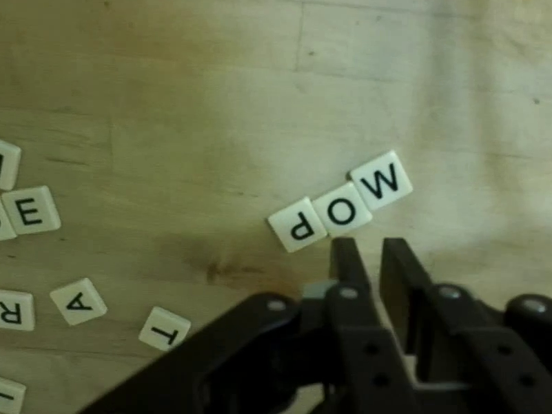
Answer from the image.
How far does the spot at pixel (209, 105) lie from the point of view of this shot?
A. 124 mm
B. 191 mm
B. 191 mm
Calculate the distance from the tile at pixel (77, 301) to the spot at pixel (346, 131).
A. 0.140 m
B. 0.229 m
A. 0.140 m
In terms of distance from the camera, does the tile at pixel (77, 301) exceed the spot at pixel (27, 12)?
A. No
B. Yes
B. Yes
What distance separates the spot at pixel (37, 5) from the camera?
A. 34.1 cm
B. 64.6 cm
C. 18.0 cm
C. 18.0 cm
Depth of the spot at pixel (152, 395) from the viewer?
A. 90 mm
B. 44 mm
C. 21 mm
A. 90 mm
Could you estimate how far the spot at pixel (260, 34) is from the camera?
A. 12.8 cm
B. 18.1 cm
B. 18.1 cm
